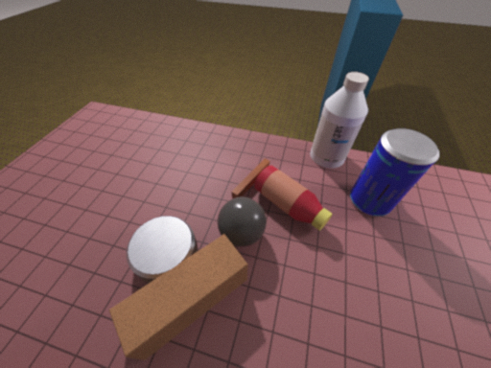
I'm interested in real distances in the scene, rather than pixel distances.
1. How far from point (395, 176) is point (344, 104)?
126 millimetres
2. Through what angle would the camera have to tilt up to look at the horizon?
50°
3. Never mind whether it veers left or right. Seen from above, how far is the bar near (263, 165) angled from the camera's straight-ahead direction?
36°
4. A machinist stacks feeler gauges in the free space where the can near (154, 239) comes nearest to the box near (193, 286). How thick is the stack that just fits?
5 millimetres
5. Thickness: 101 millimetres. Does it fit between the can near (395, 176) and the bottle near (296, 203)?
no
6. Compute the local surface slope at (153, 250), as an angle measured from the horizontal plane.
0°
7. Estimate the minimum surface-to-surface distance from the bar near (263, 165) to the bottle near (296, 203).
14 millimetres
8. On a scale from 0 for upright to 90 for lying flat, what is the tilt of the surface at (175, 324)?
1°
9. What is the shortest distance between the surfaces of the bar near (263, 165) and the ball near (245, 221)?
27 millimetres
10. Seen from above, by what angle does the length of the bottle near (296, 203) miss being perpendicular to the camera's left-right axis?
45°
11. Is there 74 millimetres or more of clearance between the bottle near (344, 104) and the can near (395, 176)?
no
